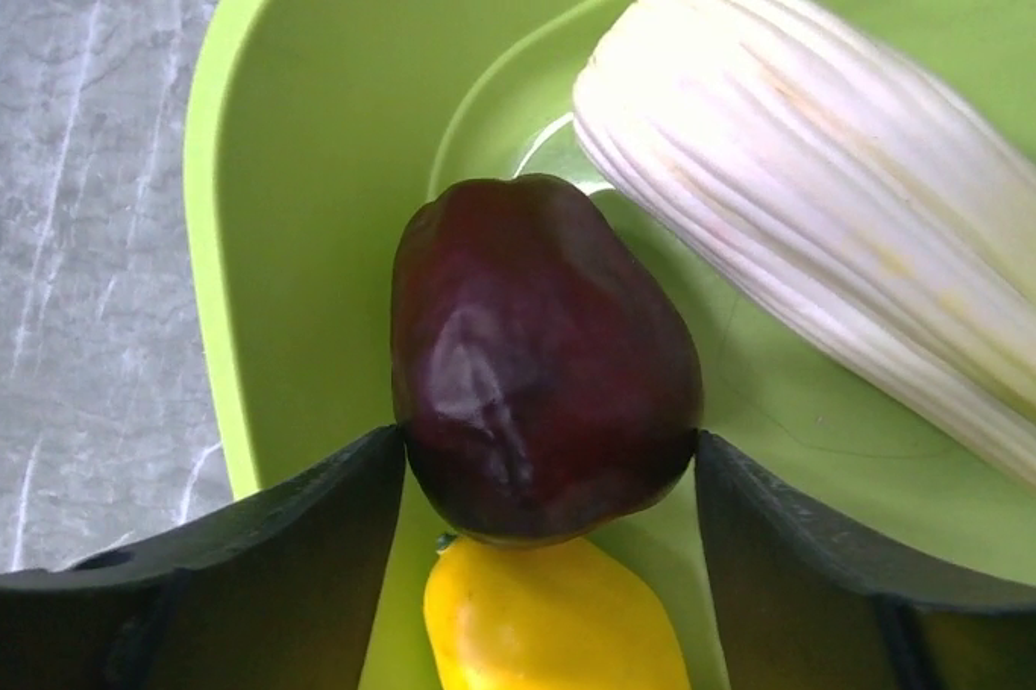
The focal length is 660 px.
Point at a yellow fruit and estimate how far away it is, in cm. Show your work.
Position in the image: (548, 628)
Endpoints: (428, 632), (672, 632)
Span in the image = 672 - 428 = 244 px
Physical span ~ 6.5 cm
Distance = focal length * physical span / span in the image = 660 * 6.5 / 244 = 17.6 cm
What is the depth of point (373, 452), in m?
0.126
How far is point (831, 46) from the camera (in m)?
0.124
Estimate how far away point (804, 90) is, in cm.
12.5
